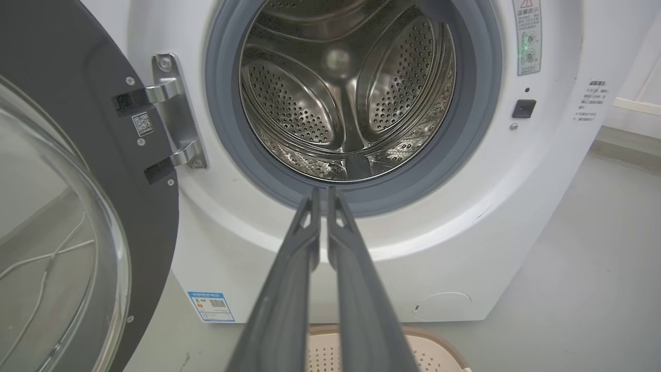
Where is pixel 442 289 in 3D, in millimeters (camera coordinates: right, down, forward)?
(212, 203, 467)

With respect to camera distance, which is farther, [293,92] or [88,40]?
[293,92]

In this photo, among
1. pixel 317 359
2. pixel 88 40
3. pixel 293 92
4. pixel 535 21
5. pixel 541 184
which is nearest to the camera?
pixel 88 40

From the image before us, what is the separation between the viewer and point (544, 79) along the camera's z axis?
0.280 meters

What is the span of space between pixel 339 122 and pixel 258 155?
1.300 feet

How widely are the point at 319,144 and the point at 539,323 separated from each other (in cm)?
68.7

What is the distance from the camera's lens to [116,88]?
0.726ft

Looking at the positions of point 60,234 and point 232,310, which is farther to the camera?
point 232,310

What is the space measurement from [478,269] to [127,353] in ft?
1.656

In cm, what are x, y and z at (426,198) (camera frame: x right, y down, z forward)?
(14.5, 2.7, 37.6)

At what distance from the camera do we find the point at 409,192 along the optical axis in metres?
0.366

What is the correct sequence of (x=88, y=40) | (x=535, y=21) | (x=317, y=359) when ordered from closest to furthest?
(x=88, y=40), (x=535, y=21), (x=317, y=359)

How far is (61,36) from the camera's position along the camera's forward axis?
0.178 m

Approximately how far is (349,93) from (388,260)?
44.5 centimetres

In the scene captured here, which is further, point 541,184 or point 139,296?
point 541,184

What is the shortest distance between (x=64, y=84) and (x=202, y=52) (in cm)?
12.6

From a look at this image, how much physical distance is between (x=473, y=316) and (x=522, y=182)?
0.349m

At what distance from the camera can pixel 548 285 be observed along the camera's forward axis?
2.034ft

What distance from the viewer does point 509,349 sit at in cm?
50.5

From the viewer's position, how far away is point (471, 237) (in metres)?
0.390

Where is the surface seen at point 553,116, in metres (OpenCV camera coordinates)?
(0.267, -0.075, 0.291)

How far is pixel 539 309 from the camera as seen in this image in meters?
0.571

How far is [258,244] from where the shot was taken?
40.2 centimetres
